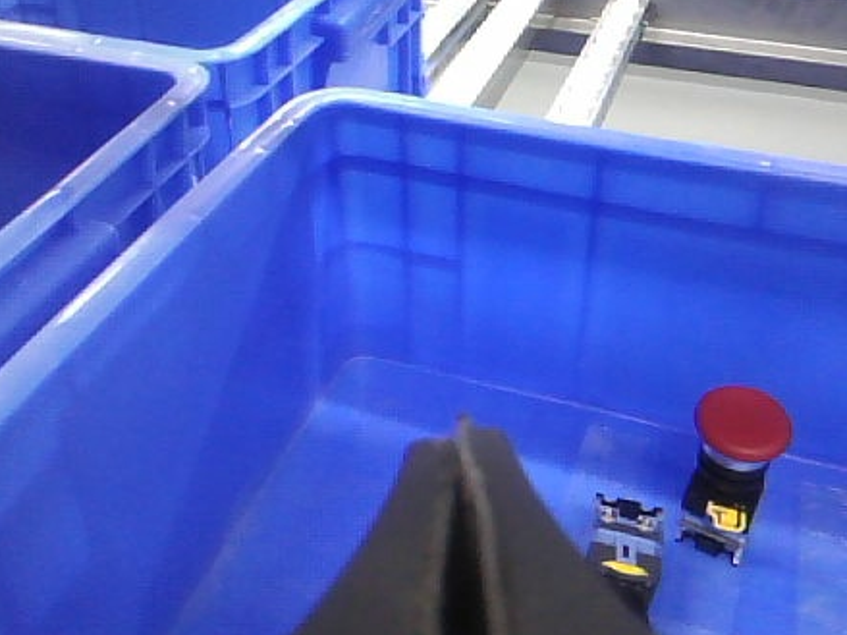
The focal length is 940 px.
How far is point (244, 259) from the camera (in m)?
0.380
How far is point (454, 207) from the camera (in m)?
0.433
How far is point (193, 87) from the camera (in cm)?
43.2
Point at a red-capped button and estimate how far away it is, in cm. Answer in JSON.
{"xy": [743, 421], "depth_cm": 37.6}
